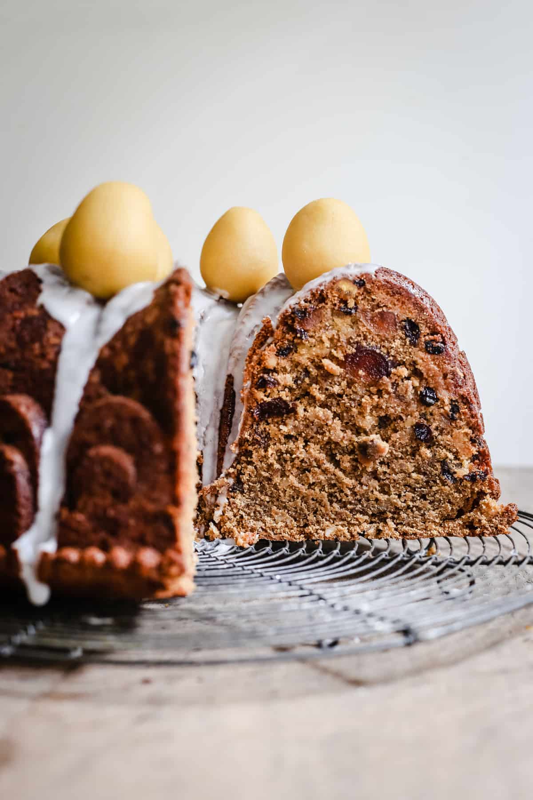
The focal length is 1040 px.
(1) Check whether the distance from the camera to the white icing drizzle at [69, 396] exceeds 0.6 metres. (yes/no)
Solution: no
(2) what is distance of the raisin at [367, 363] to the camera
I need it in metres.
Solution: 0.350 metres
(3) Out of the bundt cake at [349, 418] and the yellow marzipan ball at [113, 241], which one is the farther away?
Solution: the bundt cake
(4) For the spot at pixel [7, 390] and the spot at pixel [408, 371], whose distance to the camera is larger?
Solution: the spot at pixel [408, 371]
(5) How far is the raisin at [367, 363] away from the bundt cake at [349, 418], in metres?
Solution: 0.020 metres
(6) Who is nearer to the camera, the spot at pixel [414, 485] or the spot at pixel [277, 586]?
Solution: the spot at pixel [277, 586]
